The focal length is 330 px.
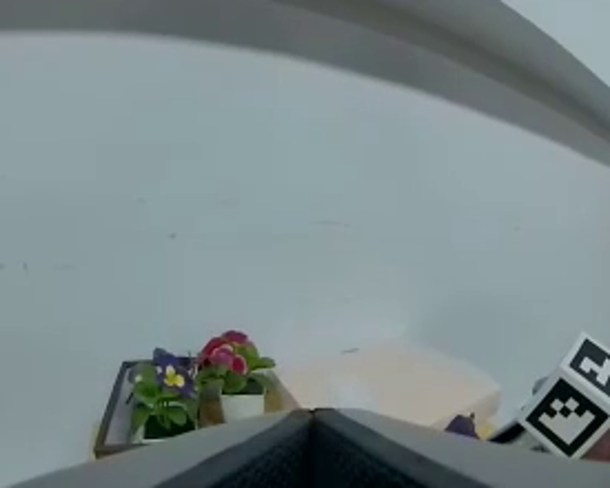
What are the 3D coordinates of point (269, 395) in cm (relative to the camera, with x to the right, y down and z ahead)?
(-6.1, 26.0, 54.0)

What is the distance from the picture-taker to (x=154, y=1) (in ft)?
1.350

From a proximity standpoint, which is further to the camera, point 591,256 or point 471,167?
point 591,256

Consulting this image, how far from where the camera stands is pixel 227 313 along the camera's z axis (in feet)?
1.748

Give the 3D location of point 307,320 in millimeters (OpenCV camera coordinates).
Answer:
(4, 138, 594)

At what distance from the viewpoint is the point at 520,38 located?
1.905 ft

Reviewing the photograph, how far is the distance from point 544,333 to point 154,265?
117.9cm

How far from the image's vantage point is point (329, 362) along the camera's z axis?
57.9 centimetres

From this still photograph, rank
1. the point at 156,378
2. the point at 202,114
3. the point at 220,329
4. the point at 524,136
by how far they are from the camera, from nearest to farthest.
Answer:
the point at 156,378 → the point at 202,114 → the point at 220,329 → the point at 524,136

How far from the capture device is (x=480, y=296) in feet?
2.565

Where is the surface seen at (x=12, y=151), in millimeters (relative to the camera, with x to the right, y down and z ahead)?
(-406, -129, 373)

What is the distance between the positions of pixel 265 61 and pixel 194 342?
18.32 inches

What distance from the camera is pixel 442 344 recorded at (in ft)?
2.464

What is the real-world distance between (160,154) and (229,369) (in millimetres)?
323

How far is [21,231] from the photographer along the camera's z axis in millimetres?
393

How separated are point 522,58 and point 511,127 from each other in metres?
0.173

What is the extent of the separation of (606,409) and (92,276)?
0.603 metres

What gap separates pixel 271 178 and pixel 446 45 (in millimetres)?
493

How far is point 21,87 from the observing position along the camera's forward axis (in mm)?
363

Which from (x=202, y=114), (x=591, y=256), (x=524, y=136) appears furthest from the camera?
(x=591, y=256)

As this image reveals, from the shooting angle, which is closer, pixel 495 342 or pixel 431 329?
pixel 431 329

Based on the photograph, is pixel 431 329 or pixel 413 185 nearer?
pixel 413 185

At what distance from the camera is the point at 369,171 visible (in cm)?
59.9
